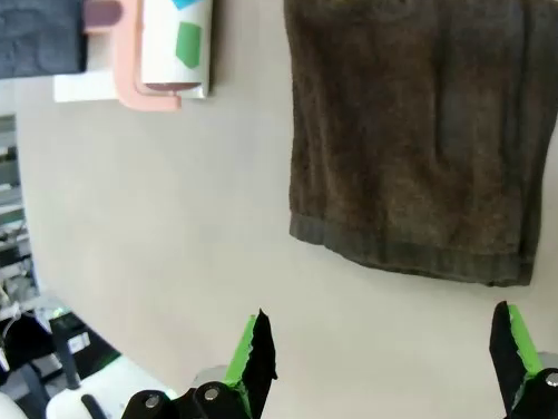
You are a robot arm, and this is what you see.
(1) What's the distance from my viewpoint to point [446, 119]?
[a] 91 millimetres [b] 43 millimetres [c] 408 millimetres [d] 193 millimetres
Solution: [d] 193 millimetres
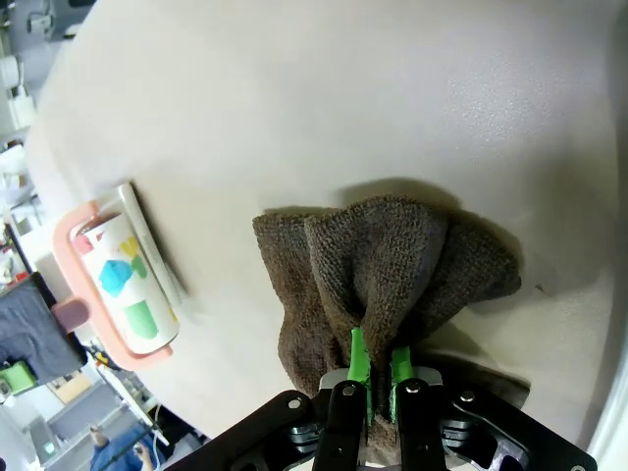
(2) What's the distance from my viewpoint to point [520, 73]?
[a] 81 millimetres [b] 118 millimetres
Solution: [a] 81 millimetres
